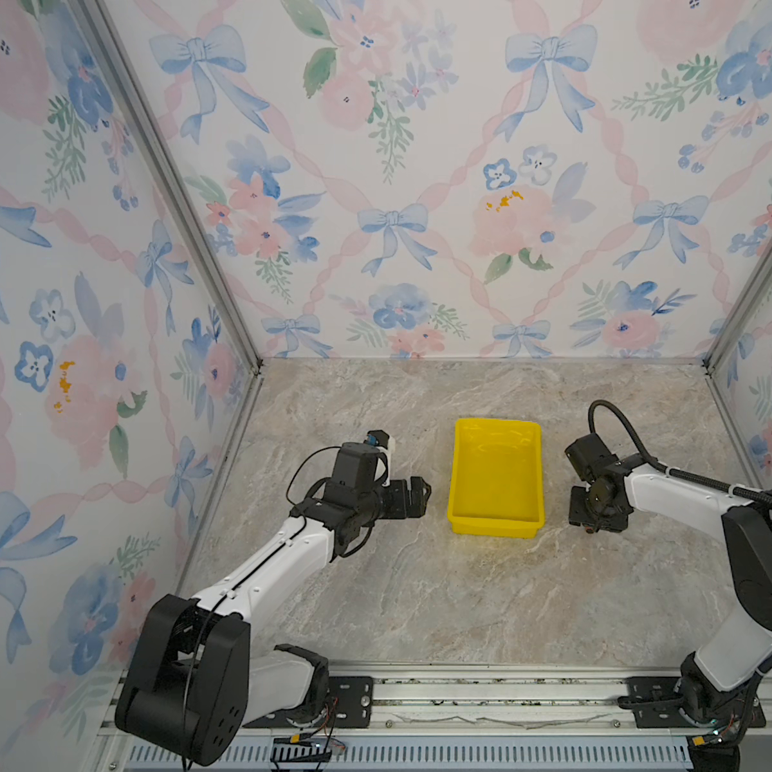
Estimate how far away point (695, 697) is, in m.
0.662
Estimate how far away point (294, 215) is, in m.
0.961
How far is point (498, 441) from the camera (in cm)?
107.0
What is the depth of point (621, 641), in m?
0.814
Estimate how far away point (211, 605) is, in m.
0.448
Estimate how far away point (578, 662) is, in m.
0.798
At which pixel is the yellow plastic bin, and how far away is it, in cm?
(496, 492), 99.4 cm
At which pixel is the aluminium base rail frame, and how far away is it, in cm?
(634, 712), 74.6 cm
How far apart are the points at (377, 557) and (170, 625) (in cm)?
49.8
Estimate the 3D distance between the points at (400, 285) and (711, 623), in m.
0.908
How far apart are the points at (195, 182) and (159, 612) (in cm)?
80.5
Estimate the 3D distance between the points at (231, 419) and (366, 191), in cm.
63.0
